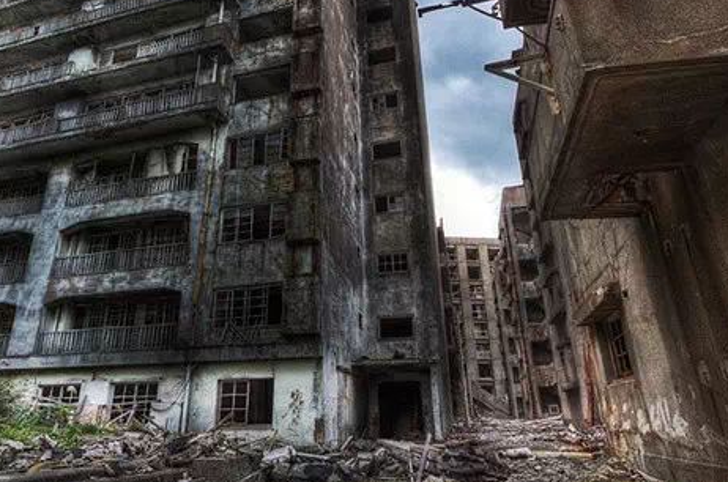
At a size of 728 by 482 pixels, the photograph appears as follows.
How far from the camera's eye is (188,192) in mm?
18528

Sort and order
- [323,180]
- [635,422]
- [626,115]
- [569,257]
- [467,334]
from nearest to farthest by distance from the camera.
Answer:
[626,115] → [635,422] → [569,257] → [323,180] → [467,334]

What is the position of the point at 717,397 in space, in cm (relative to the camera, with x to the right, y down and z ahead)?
(452, 201, 623)

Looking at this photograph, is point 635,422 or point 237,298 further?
point 237,298

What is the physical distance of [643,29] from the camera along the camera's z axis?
475 cm

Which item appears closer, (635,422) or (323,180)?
(635,422)

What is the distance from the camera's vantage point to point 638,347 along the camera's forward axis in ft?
28.5

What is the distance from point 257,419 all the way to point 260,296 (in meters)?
4.12

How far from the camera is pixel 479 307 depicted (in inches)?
2062

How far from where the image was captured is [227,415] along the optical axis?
1528 centimetres

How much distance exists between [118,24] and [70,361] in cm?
1612

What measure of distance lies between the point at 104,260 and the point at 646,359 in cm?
1876

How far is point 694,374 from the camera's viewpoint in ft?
22.2

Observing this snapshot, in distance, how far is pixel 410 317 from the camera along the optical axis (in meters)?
21.3

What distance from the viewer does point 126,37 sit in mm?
22928

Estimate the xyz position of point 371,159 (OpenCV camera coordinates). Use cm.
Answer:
(32, -431, 2459)

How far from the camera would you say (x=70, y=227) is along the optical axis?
19.2 m

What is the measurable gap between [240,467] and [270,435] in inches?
143

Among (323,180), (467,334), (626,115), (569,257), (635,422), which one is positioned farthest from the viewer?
(467,334)

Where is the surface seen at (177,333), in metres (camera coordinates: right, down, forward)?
(-6.87, 3.37, 16.59)

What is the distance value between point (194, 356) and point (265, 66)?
12.5 m

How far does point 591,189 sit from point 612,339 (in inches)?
201

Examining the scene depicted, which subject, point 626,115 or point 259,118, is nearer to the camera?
point 626,115
